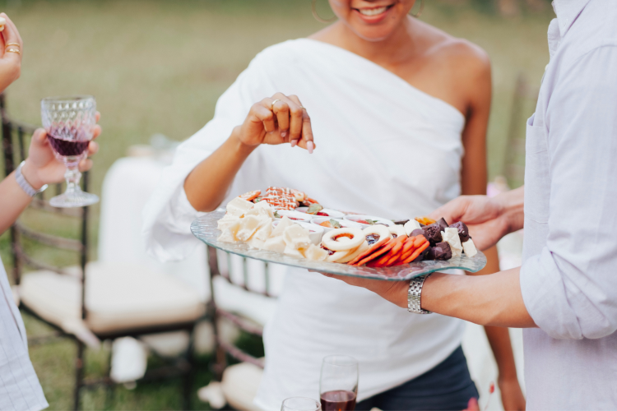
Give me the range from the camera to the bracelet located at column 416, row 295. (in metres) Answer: 1.262m
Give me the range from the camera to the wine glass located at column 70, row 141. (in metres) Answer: 1.532m
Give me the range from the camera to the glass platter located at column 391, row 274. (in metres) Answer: 1.164m
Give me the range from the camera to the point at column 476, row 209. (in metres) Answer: 1.487m
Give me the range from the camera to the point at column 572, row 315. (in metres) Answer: 1.147m
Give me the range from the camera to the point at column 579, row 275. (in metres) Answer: 1.129m
